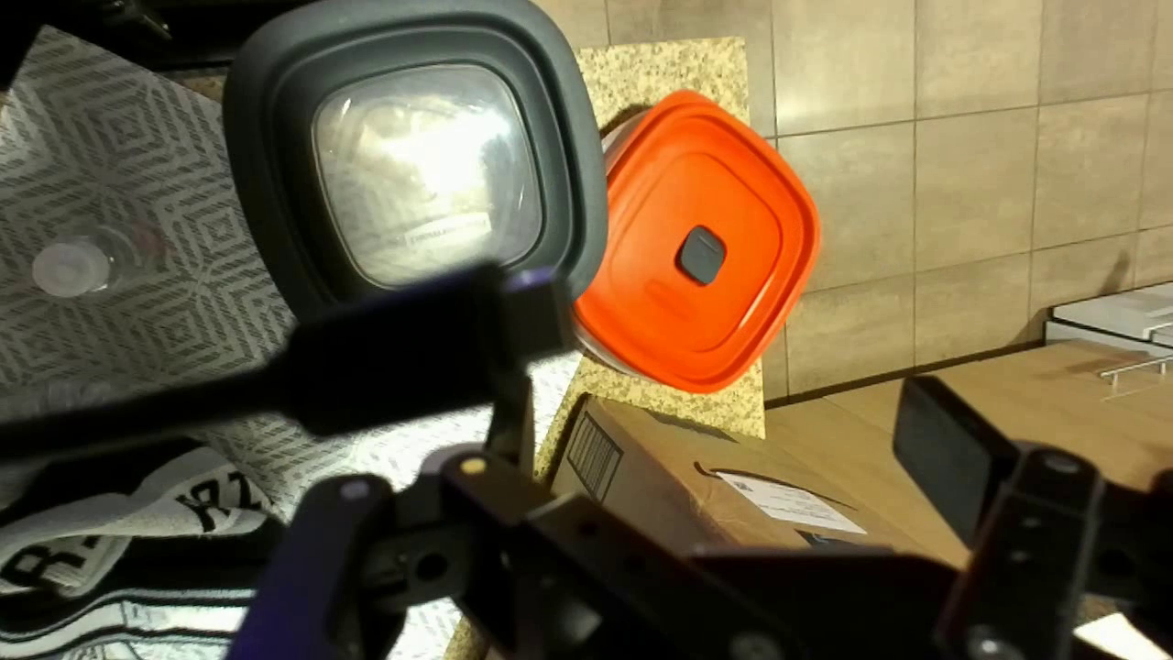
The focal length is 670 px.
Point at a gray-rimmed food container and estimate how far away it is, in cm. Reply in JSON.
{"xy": [418, 175], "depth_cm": 34.8}
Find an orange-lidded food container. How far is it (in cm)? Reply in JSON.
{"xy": [678, 193], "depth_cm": 40.9}
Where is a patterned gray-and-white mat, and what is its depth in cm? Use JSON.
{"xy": [101, 119], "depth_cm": 37.4}
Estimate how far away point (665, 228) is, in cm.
41.1
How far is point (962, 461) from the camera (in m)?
0.13
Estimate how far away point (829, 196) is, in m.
1.49
